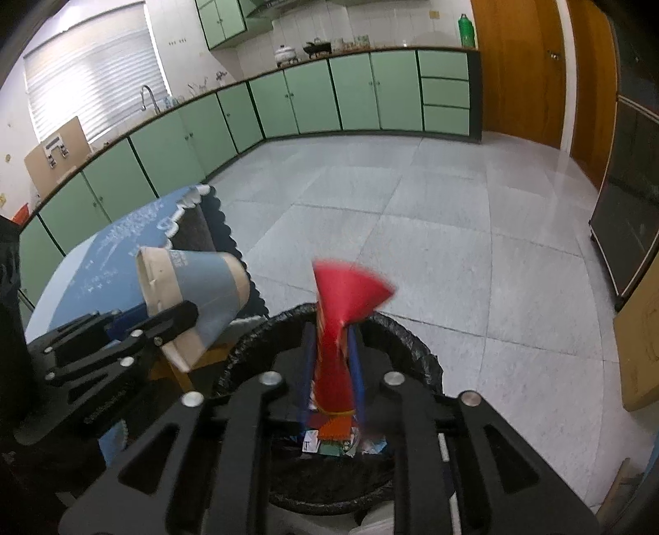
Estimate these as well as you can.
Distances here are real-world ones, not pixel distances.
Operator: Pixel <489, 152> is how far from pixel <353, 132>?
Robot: around 1.14 m
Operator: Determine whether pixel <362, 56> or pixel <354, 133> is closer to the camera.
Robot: pixel <362, 56>
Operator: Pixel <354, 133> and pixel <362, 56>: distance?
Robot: around 0.72 m
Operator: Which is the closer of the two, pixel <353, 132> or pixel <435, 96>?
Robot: pixel <435, 96>
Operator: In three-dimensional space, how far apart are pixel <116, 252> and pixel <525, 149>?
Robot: around 2.41 m
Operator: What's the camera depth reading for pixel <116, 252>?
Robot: around 0.31 m
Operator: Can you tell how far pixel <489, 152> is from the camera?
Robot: around 1.39 m
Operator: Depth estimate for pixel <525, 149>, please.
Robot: around 1.40 m
